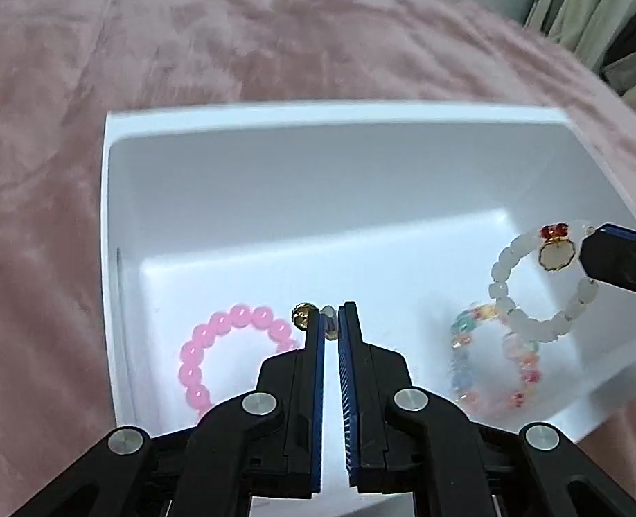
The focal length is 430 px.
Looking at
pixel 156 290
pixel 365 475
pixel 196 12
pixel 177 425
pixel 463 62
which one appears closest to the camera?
pixel 365 475

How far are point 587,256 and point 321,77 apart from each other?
26.4 centimetres

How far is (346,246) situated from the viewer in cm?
27.8

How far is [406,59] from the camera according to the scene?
375 millimetres

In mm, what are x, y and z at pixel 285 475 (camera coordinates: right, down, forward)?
(-6, 39, 69)

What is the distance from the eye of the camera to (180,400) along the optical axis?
20.4cm

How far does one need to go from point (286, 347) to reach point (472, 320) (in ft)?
0.409

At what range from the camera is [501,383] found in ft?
0.810

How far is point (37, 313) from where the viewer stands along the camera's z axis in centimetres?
19.2

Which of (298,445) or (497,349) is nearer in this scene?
(298,445)

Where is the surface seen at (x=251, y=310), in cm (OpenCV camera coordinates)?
(-3.8, 3.0, 24.0)

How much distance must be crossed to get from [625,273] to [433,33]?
0.406 m

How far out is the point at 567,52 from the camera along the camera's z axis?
55.8 cm

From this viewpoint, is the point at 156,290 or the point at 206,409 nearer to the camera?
the point at 206,409

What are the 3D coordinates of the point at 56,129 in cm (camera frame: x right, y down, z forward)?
(-18.9, -8.7, 25.5)

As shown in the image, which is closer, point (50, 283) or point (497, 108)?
point (50, 283)

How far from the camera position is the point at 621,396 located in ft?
0.467

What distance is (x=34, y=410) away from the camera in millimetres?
169

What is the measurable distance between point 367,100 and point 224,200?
0.562 ft

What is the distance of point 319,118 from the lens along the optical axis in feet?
0.633

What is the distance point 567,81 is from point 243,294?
1.645 ft

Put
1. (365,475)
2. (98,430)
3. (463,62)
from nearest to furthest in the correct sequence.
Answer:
(365,475)
(98,430)
(463,62)

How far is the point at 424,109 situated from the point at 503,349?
0.163 meters
